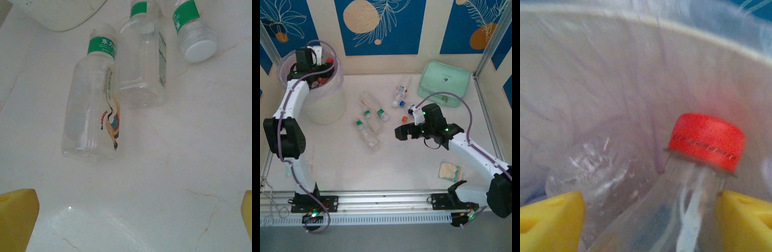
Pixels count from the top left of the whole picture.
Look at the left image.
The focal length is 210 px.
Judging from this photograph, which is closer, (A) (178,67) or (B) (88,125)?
(B) (88,125)

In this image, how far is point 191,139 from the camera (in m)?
0.241

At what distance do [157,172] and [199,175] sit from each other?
50 mm

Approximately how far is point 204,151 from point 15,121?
1.205 feet

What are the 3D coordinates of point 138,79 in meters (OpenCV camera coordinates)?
(0.014, -0.054, 0.235)

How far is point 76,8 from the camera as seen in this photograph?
366 millimetres

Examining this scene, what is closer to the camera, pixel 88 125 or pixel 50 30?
pixel 88 125

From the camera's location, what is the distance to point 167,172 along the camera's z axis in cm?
24.5

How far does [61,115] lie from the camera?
1.188 ft

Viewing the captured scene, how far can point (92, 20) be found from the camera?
0.390m

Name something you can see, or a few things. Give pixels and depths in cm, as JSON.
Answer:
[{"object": "green-labelled bottle", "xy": [92, 110], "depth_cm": 24.3}, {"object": "white-capped bottle", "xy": [193, 31], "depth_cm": 22.4}]

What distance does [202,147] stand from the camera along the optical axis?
0.232 metres

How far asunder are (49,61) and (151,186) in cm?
32.0

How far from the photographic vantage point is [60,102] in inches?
14.63

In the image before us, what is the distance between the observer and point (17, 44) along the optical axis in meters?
0.503

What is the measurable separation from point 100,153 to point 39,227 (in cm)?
18.0

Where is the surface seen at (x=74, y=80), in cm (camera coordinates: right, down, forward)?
(-6.7, -5.9, 27.3)

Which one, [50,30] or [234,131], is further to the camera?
[50,30]
